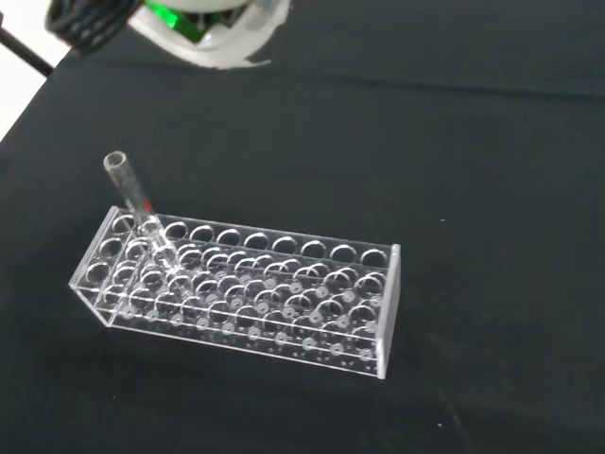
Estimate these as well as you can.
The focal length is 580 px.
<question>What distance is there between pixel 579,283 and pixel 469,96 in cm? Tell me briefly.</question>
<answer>About 24.4 cm.</answer>
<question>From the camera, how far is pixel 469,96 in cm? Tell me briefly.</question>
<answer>About 62.8 cm.</answer>
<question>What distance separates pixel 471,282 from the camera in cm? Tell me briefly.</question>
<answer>It's 49.4 cm away.</answer>
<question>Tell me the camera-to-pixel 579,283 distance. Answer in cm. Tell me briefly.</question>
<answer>The camera is 48.2 cm from pixel 579,283.</answer>
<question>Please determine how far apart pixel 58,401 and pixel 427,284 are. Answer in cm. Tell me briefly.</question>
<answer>Roughly 32.2 cm in a straight line.</answer>
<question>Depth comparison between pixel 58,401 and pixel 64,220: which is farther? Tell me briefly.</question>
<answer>Pixel 64,220 lies farther out.</answer>
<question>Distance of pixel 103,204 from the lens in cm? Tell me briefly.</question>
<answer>The camera is 60.0 cm from pixel 103,204.</answer>
